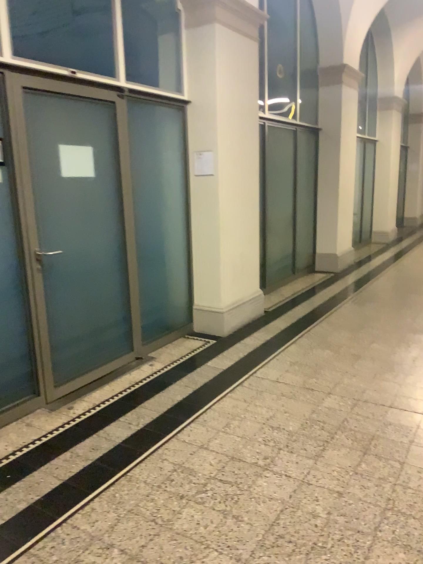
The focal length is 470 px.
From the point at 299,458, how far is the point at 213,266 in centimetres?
230

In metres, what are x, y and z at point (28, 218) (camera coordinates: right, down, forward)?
(-1.13, -0.36, 2.92)

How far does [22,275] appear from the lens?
301cm

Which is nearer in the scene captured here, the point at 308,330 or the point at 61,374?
the point at 61,374

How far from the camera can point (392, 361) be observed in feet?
12.4

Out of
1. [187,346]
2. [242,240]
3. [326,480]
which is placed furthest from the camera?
[242,240]

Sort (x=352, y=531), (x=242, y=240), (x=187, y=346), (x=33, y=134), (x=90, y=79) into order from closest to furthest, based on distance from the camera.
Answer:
(x=352, y=531) < (x=33, y=134) < (x=90, y=79) < (x=187, y=346) < (x=242, y=240)

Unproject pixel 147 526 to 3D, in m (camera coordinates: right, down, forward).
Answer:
(-0.28, 1.10, 2.06)

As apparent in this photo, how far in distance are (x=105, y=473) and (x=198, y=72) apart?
331cm

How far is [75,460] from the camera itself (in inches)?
100

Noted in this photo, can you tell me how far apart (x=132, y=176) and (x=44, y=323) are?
135cm

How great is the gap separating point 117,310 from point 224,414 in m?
1.32

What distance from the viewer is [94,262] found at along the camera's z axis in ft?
11.7

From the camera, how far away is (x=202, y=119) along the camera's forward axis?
165 inches

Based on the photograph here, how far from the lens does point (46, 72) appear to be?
2.98 meters

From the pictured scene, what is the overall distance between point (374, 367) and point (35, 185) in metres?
2.81

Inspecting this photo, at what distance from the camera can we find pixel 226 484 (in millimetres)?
2309

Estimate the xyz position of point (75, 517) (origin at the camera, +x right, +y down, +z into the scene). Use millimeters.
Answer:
(-612, 1091, 2117)

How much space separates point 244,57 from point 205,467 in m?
3.74

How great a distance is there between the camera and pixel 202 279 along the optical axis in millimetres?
4531

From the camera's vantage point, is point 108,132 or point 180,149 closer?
point 108,132

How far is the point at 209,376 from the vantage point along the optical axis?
3619 mm

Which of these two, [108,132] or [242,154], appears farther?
[242,154]
